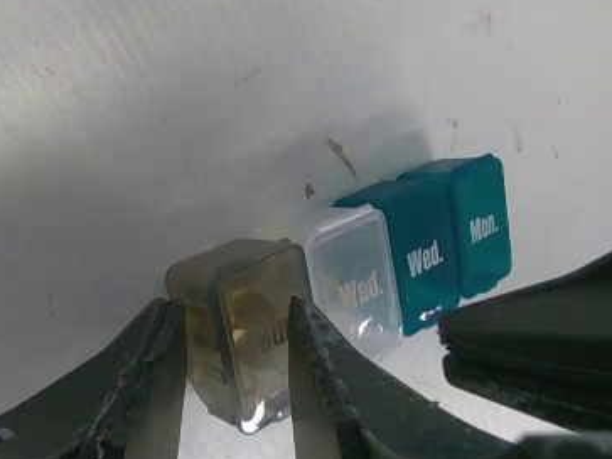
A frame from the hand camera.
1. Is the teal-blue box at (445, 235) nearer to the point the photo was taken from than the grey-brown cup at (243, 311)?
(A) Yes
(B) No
(B) No
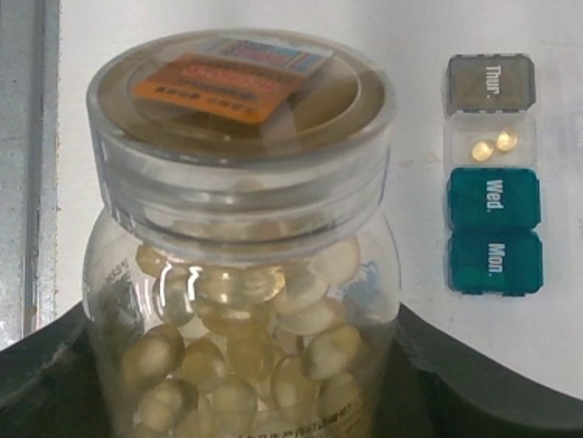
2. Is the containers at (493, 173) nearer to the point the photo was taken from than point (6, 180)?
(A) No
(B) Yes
(B) Yes
